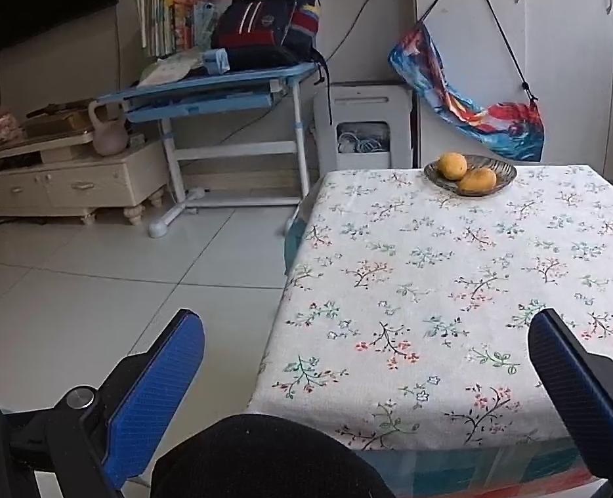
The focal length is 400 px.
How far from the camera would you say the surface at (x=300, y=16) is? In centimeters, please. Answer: 115.4 centimeters
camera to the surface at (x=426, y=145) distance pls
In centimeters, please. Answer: 140.7 centimeters
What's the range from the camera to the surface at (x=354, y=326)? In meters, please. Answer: 0.359 meters
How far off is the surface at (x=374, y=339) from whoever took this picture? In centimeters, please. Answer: 34.0 centimeters
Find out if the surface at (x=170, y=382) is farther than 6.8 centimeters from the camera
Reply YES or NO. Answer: YES
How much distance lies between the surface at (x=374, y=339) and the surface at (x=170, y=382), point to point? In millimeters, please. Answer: 260 millimeters
